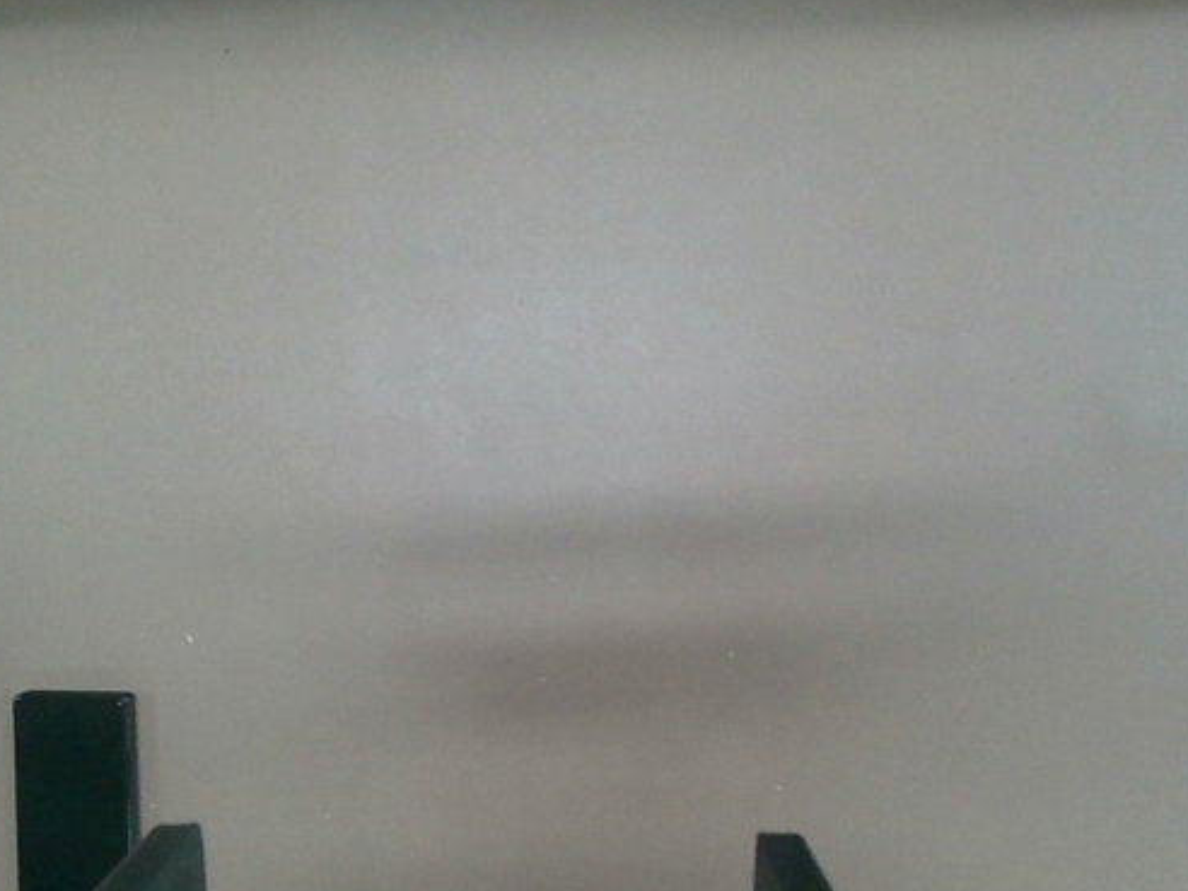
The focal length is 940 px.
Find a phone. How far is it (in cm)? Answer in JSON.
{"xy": [76, 805], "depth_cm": 56.3}
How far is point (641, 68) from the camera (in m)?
0.527
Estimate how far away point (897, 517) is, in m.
0.547
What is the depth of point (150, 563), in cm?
55.9
